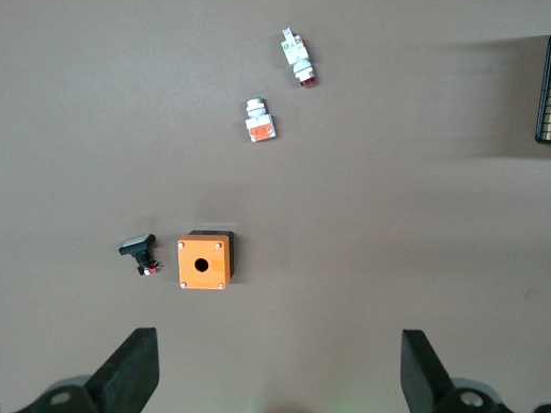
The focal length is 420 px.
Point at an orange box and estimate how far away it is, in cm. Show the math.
Position in the image: (206, 251)
Edge pixels: (205, 231), (205, 288)
Span in pixels = 288 − 231 = 57 px
Real span ≈ 8.8 cm
Distance = focal length × real span / span in pixels = 420 × 8.8 / 57 = 64.8 cm
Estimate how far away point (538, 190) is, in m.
0.641
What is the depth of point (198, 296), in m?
0.705
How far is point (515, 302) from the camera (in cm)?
67.3
